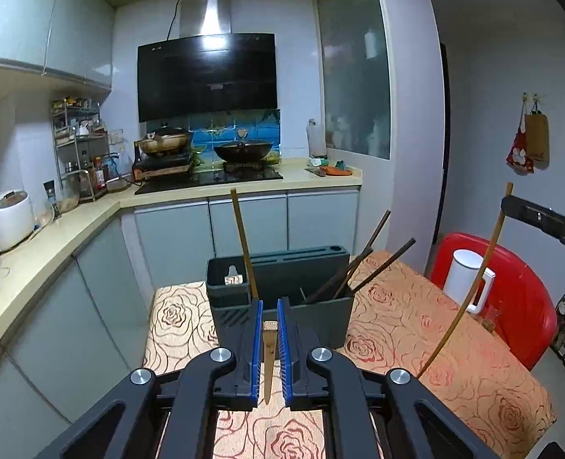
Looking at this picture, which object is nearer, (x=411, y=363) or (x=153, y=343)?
(x=411, y=363)

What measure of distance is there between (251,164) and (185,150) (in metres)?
0.369

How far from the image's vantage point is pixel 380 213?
3.652 feet

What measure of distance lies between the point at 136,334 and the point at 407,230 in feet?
4.570

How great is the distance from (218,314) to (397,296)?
407mm

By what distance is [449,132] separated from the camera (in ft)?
6.090

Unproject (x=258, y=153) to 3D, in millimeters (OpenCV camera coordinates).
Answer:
(-120, -398, 1287)

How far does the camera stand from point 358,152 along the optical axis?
49.27 inches

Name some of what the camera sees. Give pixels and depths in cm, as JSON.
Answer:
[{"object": "dark grey utensil holder", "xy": [279, 288], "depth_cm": 37.0}, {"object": "rose-patterned tablecloth", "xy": [431, 321], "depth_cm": 43.4}]

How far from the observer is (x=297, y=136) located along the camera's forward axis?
64.46 inches

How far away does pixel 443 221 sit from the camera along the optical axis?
216.8 cm

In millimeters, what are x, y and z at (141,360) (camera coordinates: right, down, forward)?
(-691, 642, 985)

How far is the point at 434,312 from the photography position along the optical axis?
0.460m

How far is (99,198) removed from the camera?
1.090 meters

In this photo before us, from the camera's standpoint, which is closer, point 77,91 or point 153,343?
point 153,343

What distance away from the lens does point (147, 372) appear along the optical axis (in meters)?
0.062

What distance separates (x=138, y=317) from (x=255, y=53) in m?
1.635
